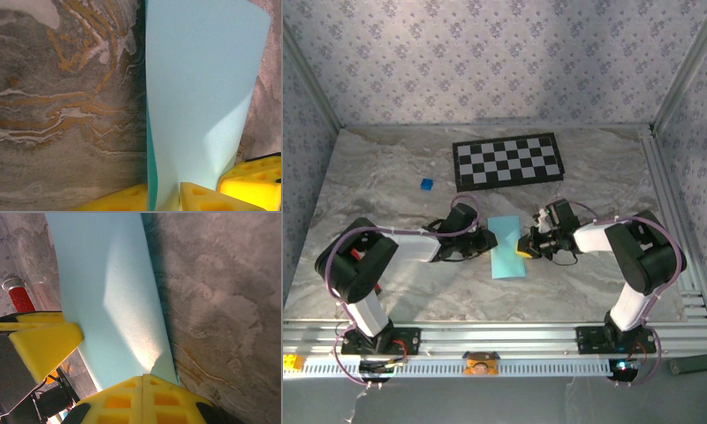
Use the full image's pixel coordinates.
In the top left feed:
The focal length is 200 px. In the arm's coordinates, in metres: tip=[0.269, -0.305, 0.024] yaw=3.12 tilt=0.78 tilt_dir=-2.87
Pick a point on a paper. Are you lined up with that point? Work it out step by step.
Paper: pixel (204, 89)
Where the gripper would land if lowered straight down: (154, 186)
Gap right in the image ≈ 0.034 m
Gap up in the image ≈ 0.047 m
Image right, in the arm's axes = (cos(yaw), sin(yaw)) = (cos(3.12), sin(3.12)) = (-1.000, 0.022)
Image up, in the arm's axes = (-sin(yaw), cos(yaw)) = (-0.022, -1.000)
Move = gap right × image right + gap up × image up = 0.034 × (-1.000, 0.022) + 0.047 × (-0.022, -1.000) = (-0.035, -0.046) m
New position = tip + move = (0.269, -0.305) + (-0.035, -0.046) = (0.234, -0.351) m
Distance to move = √((-0.035)² + (-0.046)²) = 0.058 m
Lined up (within 0.02 m)? 0.058 ≥ 0.02, so no
